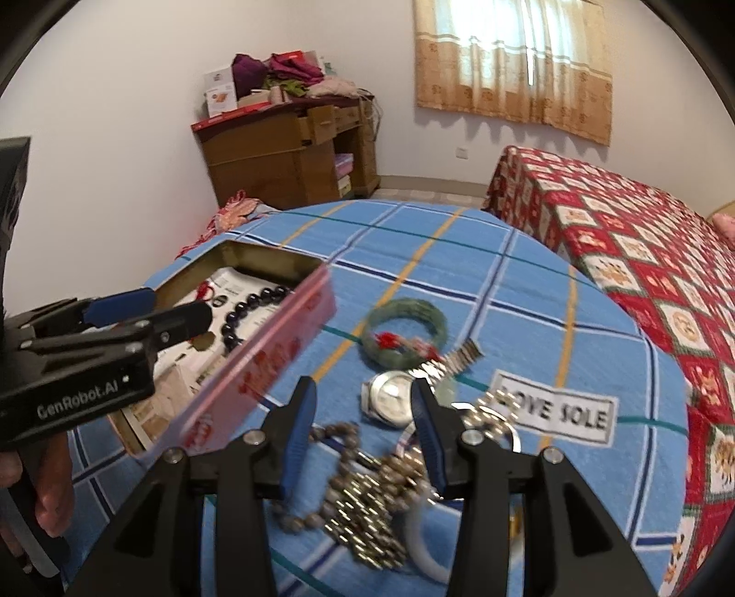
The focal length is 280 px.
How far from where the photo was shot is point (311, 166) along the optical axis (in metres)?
1.11

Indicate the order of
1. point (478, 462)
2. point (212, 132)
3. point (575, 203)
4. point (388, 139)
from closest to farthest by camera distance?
point (478, 462) → point (575, 203) → point (212, 132) → point (388, 139)

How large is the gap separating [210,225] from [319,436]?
4.373ft

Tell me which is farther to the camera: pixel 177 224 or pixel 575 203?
pixel 177 224

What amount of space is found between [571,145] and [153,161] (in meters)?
2.58

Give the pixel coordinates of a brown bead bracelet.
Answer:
(342, 432)

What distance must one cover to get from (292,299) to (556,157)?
1.22m

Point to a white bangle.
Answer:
[423,546]

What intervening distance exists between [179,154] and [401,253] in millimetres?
1298

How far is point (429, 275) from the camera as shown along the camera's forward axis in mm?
255

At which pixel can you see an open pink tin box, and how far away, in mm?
(257, 362), 170 mm

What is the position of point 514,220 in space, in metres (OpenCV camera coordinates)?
(0.529, -0.319, 0.818)

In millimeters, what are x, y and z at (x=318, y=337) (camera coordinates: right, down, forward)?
(-32, 19, 223)

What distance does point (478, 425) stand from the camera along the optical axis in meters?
0.14

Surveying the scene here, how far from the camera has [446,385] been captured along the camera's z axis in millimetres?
161

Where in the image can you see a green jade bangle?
(404, 331)

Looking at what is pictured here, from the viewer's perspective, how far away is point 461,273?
0.820 feet

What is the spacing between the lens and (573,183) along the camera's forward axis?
1.768ft

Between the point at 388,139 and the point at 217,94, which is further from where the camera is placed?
the point at 388,139

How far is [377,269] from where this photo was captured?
0.889 ft

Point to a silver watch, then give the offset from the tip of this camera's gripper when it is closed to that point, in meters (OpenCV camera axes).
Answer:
[391, 397], offset (0.018, 0.014, 0.034)

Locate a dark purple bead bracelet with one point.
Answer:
[250, 307]

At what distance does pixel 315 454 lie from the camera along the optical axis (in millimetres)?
149
